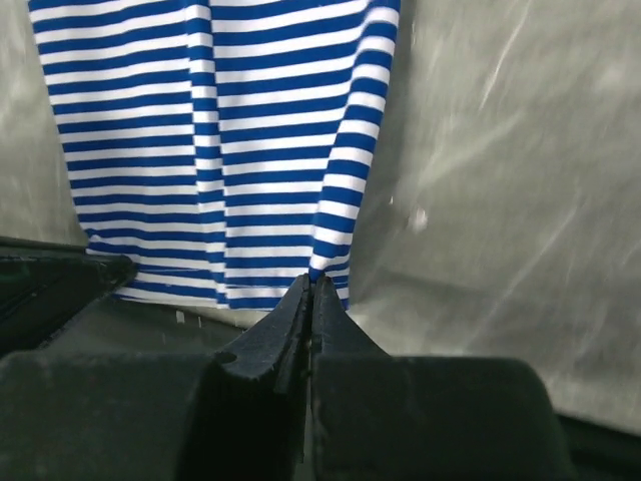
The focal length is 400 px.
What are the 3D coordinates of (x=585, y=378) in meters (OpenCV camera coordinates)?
(0.104, 0.057, 0.158)

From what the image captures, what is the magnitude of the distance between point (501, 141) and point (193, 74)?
0.13 metres

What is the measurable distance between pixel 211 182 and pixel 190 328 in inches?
3.63

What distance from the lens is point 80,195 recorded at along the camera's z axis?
0.712 feet

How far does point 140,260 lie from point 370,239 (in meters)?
0.13

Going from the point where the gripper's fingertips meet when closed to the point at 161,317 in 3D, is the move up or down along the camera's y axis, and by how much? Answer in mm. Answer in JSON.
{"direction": "down", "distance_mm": 28}

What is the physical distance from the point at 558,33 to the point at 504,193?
0.06 meters

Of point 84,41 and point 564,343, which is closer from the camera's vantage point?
point 564,343

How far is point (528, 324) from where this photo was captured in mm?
160

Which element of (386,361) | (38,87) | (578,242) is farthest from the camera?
(38,87)

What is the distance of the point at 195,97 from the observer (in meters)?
0.17

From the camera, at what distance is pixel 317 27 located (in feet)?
0.50

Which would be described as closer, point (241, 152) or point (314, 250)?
point (314, 250)

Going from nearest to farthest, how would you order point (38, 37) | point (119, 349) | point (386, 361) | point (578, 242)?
1. point (386, 361)
2. point (578, 242)
3. point (38, 37)
4. point (119, 349)

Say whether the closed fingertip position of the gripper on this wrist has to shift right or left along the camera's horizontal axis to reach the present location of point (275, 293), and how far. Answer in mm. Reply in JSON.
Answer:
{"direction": "left", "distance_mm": 20}

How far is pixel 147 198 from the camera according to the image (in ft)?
0.67

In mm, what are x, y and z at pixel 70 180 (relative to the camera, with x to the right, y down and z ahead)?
(-143, -32, 216)

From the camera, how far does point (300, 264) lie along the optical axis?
0.586ft

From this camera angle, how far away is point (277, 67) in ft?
0.53

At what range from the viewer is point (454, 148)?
15.2cm

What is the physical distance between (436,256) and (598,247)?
59mm

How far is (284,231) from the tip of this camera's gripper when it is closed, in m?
0.04

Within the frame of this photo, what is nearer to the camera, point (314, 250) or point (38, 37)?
point (314, 250)

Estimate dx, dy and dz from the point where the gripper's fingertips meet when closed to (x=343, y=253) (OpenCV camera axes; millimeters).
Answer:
(11, -13, 3)

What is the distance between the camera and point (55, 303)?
19.2cm

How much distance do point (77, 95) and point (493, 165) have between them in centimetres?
20.3

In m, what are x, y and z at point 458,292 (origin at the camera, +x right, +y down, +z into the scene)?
(0.055, 0.023, 0.167)
